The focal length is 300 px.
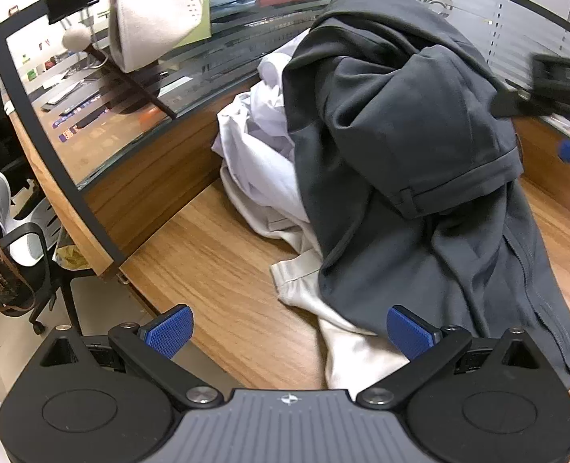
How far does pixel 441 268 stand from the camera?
1.061 feet

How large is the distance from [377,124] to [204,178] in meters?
0.31

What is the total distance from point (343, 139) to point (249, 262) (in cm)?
21.1

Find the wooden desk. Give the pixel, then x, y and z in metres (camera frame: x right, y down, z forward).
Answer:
(226, 255), at (-0.085, 0.035, 0.427)

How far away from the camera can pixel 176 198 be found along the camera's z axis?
468 mm

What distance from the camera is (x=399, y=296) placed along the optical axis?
0.33 m

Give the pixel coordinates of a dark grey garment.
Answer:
(398, 159)

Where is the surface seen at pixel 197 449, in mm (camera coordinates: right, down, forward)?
(-16, 39, 42)

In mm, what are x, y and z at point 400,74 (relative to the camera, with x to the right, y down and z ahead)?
(126, -175, 280)

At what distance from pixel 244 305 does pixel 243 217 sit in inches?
5.82

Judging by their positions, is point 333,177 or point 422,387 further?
point 333,177

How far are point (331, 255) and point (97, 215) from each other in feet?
1.04

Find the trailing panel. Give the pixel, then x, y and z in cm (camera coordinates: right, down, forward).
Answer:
(535, 272), at (37.5, 6.0, 32.9)

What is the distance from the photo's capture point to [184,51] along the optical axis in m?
0.35

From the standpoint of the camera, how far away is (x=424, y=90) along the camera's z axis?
27.2cm

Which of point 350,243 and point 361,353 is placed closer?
point 361,353

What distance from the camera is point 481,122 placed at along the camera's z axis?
275mm

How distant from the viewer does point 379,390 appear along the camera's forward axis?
59mm

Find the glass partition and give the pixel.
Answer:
(142, 102)

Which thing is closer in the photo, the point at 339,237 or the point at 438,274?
the point at 438,274

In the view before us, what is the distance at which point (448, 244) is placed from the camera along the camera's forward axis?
331 mm
